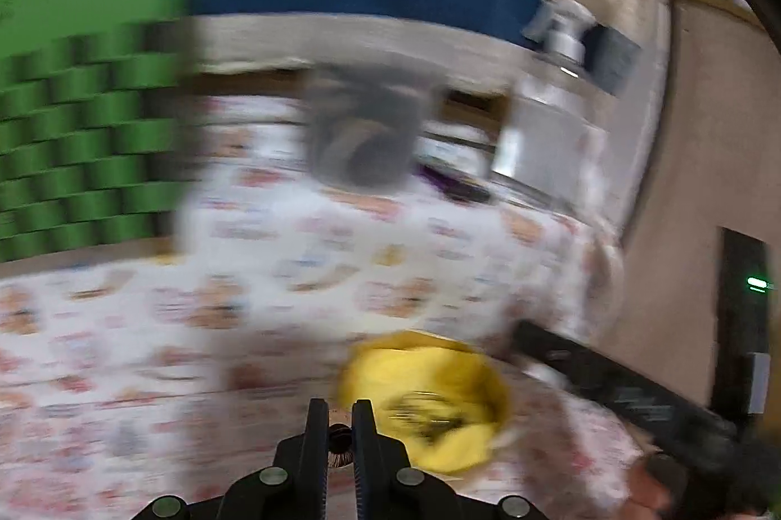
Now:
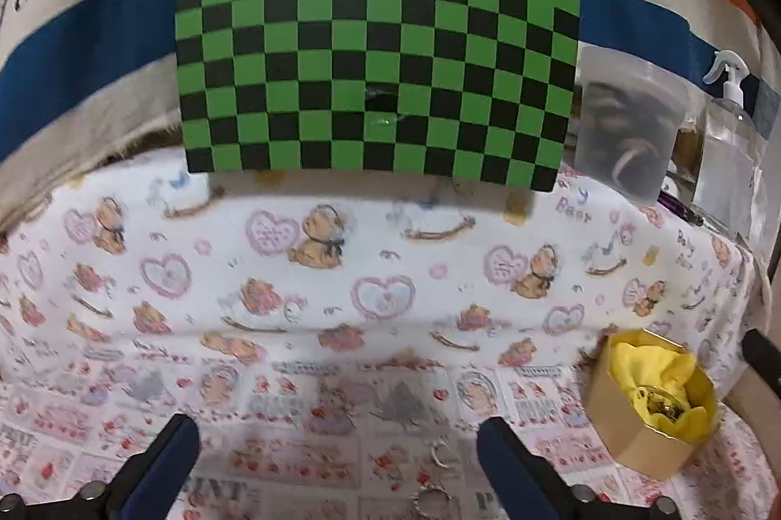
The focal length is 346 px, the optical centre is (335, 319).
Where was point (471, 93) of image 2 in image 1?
[54, 169]
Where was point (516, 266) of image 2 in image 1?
[188, 303]
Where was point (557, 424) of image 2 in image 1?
hidden
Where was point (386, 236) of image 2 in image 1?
[59, 300]
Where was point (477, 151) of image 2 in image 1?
[75, 221]
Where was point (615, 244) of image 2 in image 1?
[325, 253]
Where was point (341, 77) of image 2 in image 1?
out of view
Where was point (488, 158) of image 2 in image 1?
[87, 224]
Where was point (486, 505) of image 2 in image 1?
out of view
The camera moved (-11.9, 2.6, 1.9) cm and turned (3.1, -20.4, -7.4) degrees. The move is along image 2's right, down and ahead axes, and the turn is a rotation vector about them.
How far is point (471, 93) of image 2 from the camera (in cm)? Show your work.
Match in image 1: (54, 169)
Lens distortion: too large to triangulate
Depth ≈ 11.0 cm
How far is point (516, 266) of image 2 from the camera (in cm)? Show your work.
Match in image 1: (188, 303)
Lens distortion: too large to triangulate
Depth ≈ 18.1 cm
